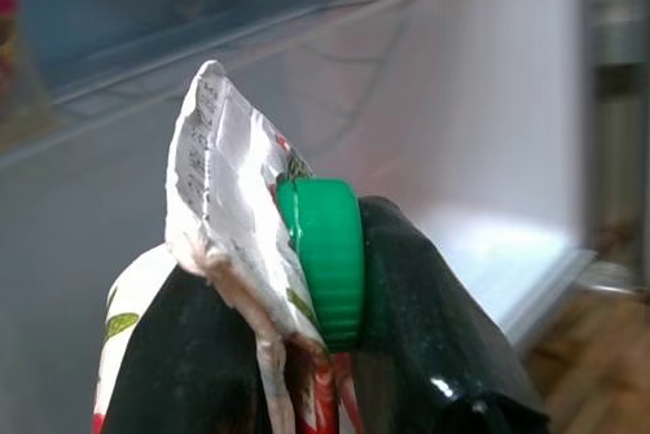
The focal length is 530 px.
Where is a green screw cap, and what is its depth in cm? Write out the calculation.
Position in the image: (320, 207)
Opposite edges: (309, 179), (359, 326)
Size in the image = √((359 − 309)² + (326 − 179)²) = 155 px
True size ≈ 2.3 cm
Depth = focal length × true size / size in the image = 530 × 2.3 / 155 = 7.9 cm
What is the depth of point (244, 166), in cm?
8.0
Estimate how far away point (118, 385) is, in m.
0.060
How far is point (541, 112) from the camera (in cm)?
33.6
